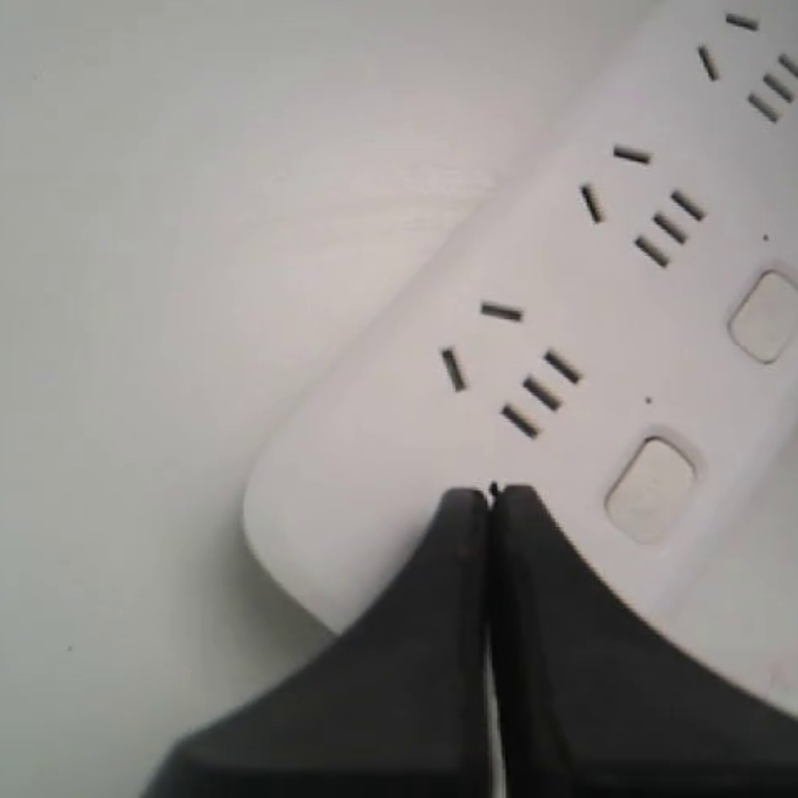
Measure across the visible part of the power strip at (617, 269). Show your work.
Real size: about 7.0 cm
Edge pixels: (518, 179), (791, 427)
Size in the image = sqrt((791 - 518)^2 + (427 - 179)^2) = 369 px
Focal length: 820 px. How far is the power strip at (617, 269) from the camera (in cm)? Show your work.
Distance = focal length * real size / size in the image = 820 * 7.0 / 369 = 15.6 cm
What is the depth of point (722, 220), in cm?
16.3
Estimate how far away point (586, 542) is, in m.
0.140
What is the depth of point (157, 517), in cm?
14.5
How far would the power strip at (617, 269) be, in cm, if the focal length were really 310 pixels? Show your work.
Distance = focal length * real size / size in the image = 310 * 7.0 / 369 = 5.9 cm
